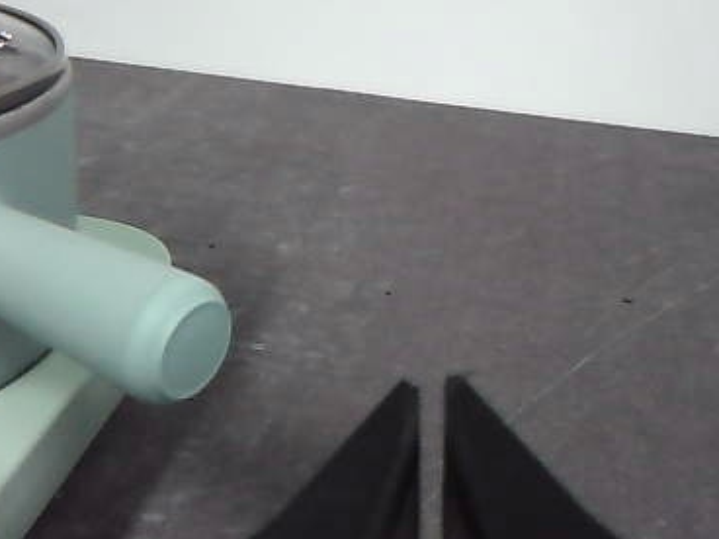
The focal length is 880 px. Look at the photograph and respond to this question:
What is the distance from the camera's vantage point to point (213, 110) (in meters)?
0.68

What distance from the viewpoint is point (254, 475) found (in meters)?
0.34

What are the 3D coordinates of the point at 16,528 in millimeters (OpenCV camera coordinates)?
(-97, 73, 267)

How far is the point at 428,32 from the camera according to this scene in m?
0.71

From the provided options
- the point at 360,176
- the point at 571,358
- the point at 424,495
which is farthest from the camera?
the point at 360,176

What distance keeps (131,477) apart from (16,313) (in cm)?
12.4

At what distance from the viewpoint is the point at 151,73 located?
2.472 feet

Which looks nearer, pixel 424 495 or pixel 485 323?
pixel 424 495

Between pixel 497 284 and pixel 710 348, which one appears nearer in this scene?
pixel 710 348

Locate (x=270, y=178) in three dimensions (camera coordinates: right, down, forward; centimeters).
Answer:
(-5.8, -6.0, 57.8)

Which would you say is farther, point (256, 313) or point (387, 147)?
point (387, 147)

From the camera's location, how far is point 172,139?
62.6 centimetres

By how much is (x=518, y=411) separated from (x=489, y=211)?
201mm

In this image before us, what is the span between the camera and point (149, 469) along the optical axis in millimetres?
342

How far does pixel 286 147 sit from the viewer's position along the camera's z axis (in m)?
0.63

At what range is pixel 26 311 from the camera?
0.23 metres

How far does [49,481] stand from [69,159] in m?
0.10

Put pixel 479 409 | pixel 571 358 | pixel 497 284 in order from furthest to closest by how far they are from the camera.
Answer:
pixel 497 284 → pixel 571 358 → pixel 479 409

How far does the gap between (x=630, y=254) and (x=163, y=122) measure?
1.151 feet

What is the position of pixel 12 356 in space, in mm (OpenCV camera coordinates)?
(-106, 26, 285)

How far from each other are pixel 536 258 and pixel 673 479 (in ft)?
0.59

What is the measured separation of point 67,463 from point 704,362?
288 millimetres

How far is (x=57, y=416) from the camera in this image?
27.9cm
